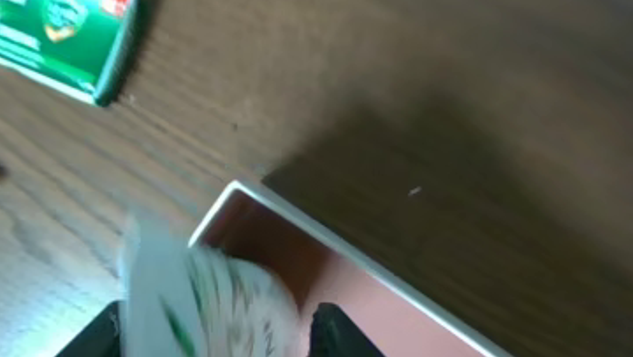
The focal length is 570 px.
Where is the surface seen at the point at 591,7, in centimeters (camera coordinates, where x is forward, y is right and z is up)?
(27.6, 12.3, 7.8)

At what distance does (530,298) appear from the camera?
0.274m

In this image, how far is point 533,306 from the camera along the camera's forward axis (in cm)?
27.4

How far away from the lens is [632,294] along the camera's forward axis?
27.5 cm

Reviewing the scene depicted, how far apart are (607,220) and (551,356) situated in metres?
0.064

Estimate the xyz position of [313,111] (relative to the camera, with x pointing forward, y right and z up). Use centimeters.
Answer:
(27.4, -0.2, 3.2)

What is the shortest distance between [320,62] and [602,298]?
161 mm

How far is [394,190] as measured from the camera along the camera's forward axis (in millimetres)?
274

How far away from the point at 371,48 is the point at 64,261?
183 millimetres

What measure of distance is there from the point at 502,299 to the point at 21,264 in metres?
0.229

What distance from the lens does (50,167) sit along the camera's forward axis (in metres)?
0.272

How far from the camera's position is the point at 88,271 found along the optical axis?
0.272m

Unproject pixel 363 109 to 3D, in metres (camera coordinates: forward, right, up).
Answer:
(0.274, 0.021, 0.032)

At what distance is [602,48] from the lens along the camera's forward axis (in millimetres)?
276

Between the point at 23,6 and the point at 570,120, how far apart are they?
10.07 inches

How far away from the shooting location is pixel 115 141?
0.273 m

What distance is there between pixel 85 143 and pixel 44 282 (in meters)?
0.073

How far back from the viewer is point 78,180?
0.893 feet
